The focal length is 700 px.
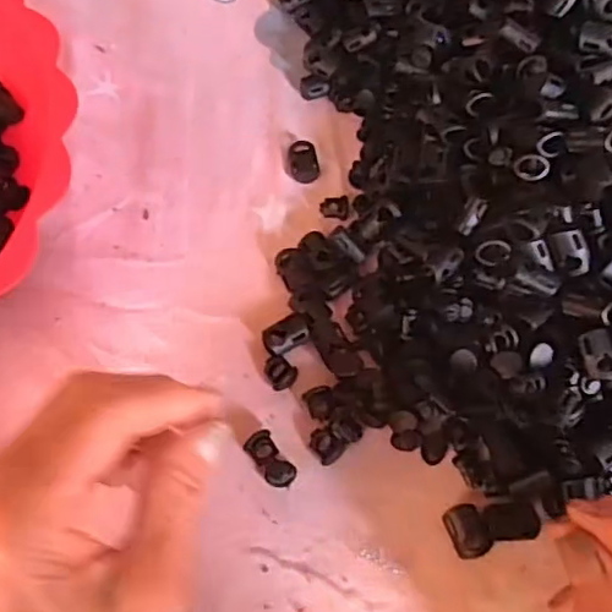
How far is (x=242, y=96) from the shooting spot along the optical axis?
372 millimetres

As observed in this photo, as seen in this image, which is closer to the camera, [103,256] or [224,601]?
[224,601]

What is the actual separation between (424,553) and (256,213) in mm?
168

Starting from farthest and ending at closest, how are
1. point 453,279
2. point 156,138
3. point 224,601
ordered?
point 156,138 > point 453,279 > point 224,601

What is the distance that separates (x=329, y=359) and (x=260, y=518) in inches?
2.84

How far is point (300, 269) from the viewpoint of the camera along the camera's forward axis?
32.6cm

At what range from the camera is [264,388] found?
0.31 meters

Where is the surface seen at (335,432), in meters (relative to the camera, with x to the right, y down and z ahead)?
(0.012, 0.052, 0.298)

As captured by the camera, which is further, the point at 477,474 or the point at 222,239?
the point at 222,239

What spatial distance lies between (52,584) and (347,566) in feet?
0.42

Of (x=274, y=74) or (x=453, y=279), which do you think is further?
(x=274, y=74)

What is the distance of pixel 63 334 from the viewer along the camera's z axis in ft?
1.04

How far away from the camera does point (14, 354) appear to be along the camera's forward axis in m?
0.31

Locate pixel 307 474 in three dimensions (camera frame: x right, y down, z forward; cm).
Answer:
(0.0, 6.9, 29.7)

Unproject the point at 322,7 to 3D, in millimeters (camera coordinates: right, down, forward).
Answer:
(9, -168, 386)

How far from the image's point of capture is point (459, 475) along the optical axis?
11.70 inches

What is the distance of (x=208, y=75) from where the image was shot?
0.38m

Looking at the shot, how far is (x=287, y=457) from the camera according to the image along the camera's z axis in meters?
0.30

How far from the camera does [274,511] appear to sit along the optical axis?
292mm

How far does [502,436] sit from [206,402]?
0.400 ft

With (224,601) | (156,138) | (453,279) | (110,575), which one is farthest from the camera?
(156,138)

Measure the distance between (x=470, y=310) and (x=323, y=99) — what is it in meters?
0.14

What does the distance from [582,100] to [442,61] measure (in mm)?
70
